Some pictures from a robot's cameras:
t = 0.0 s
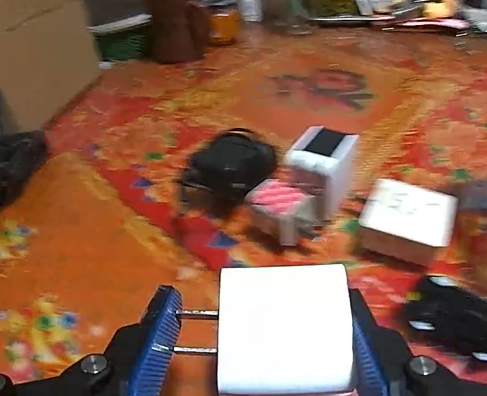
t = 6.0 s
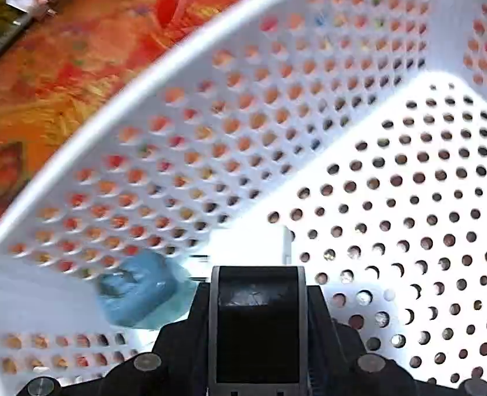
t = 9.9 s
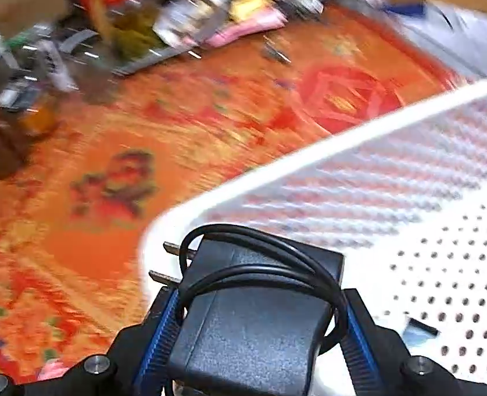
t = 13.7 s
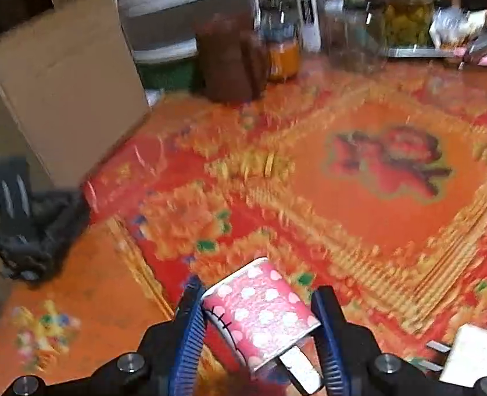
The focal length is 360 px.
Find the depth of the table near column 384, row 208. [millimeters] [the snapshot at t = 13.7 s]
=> I'd say 315 mm.
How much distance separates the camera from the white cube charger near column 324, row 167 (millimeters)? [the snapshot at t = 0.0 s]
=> I'd estimate 221 mm.
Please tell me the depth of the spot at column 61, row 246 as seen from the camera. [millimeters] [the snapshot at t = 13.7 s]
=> Somewhere near 329 mm.
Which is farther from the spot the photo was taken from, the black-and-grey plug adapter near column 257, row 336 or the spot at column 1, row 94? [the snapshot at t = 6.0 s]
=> Probably the spot at column 1, row 94.
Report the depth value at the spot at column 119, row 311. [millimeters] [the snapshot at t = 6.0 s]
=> The depth is 187 mm.
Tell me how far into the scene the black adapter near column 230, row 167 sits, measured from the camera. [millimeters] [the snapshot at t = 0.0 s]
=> It's about 248 mm away.
